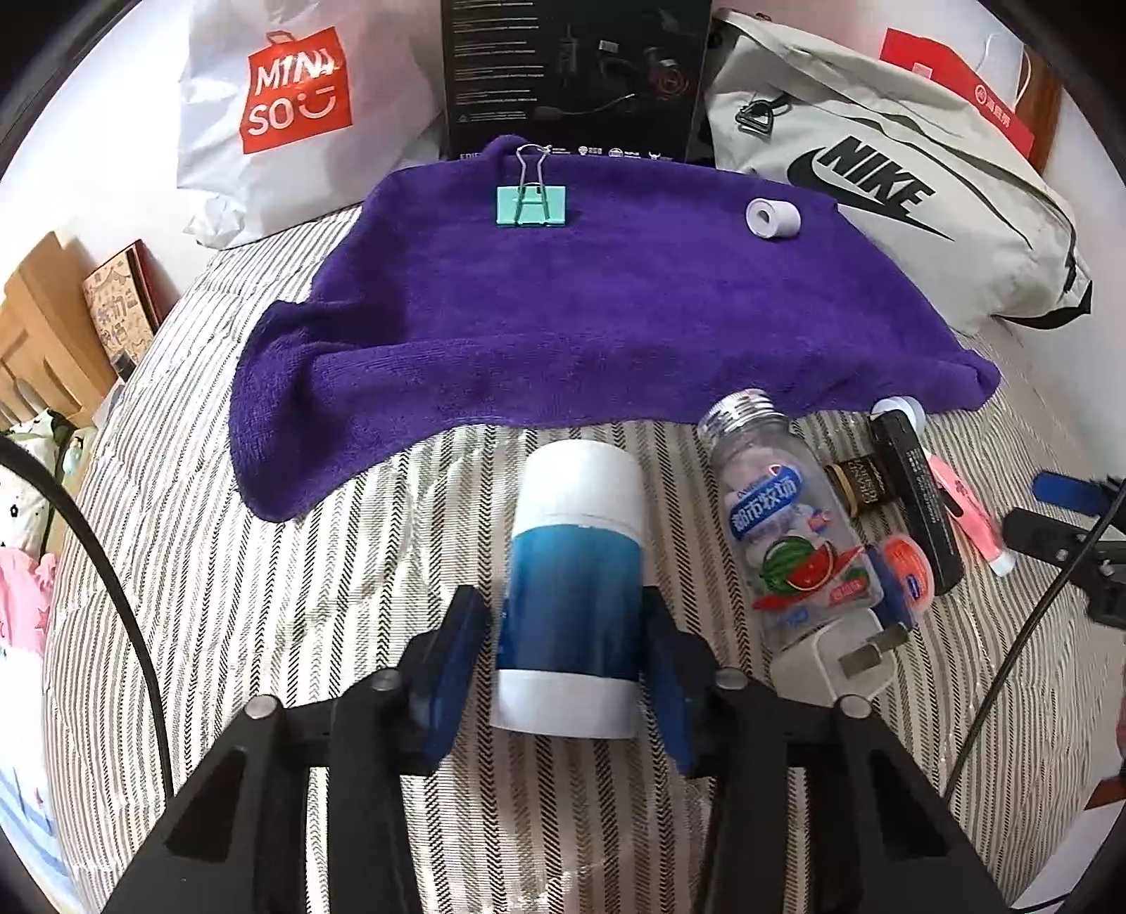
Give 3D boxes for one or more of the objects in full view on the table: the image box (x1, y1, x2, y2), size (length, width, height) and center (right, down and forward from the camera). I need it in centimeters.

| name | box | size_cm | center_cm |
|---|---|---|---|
| clear candy jar | [697, 390, 883, 652] | [7.8, 2.7, 3.6] | [6.3, 1.7, 12.2] |

